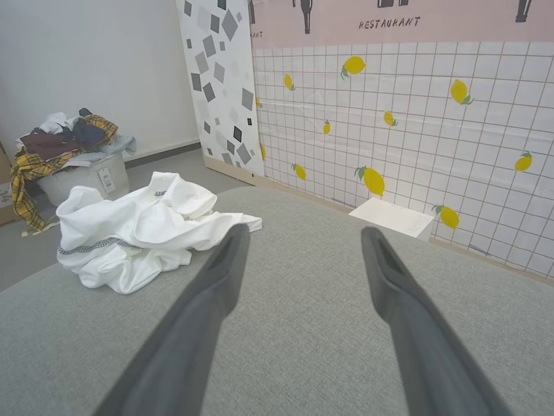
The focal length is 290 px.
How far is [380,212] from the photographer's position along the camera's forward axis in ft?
2.974

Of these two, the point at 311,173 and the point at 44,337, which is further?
the point at 311,173

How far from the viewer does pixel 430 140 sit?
0.780 meters

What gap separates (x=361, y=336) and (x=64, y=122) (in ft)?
4.703

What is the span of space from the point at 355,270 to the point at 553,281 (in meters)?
0.724

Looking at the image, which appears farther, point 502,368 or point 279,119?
point 279,119

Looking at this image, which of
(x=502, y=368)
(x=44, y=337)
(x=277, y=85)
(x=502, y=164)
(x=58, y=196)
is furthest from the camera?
(x=58, y=196)

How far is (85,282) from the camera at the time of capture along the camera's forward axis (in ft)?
1.180

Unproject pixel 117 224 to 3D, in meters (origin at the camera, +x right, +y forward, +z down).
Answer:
(-0.188, 0.346, 0.020)

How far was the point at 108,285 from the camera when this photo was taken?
0.352 meters

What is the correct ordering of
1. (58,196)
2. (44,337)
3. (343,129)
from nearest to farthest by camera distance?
(44,337), (343,129), (58,196)

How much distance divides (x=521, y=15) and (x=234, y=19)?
37.63 inches

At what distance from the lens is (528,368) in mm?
214

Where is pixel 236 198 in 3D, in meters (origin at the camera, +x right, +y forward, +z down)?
(-0.078, 0.569, -0.018)

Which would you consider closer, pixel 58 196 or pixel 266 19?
pixel 266 19

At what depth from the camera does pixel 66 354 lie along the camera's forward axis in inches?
11.07

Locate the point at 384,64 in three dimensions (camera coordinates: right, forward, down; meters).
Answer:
(0.307, 0.788, -0.411)

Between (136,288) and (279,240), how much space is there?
0.611ft

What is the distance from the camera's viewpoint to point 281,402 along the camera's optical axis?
0.707 ft

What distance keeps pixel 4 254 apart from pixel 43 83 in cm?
87.5

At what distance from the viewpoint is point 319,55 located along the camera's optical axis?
3.032ft

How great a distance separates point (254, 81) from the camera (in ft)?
3.884

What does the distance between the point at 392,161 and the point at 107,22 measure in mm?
1688
